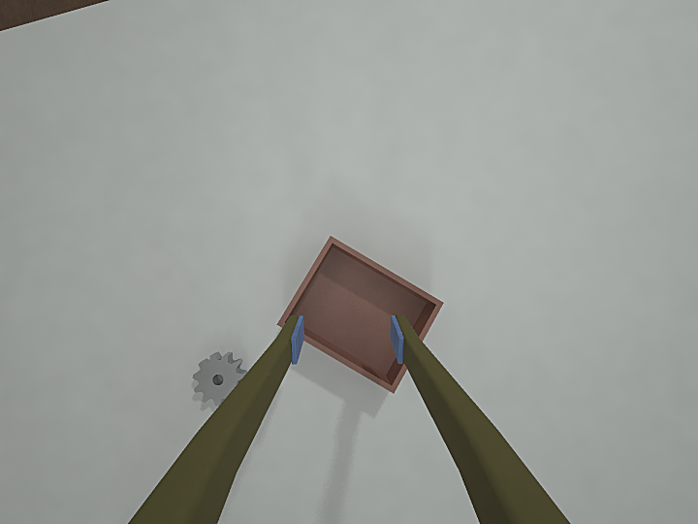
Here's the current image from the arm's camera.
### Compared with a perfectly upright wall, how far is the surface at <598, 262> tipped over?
about 90°

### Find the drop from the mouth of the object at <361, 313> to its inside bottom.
about 2.2 cm

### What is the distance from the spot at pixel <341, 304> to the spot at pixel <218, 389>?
about 10.0 cm

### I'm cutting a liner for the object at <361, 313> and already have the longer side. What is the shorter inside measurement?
about 5.9 cm

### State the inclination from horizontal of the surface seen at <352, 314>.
about 0°

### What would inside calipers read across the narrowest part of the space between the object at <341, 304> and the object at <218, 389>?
about 4.0 cm

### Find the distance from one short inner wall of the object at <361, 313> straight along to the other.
about 7.9 cm

